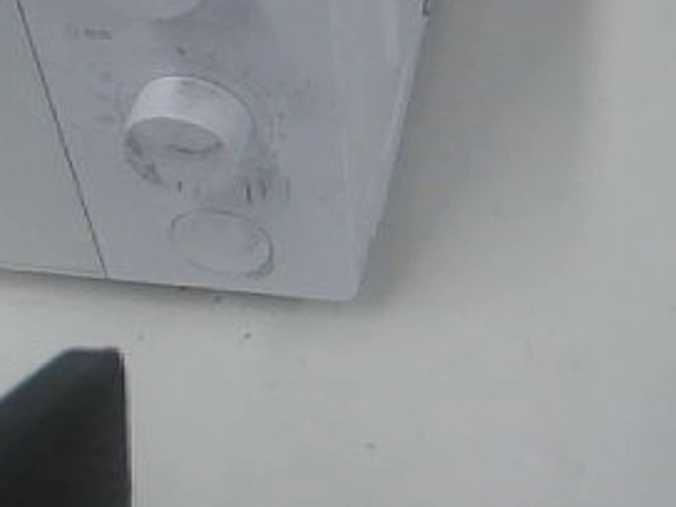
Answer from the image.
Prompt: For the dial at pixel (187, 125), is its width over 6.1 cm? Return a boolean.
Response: false

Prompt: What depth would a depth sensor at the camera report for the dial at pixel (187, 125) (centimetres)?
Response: I'd say 36.6 cm.

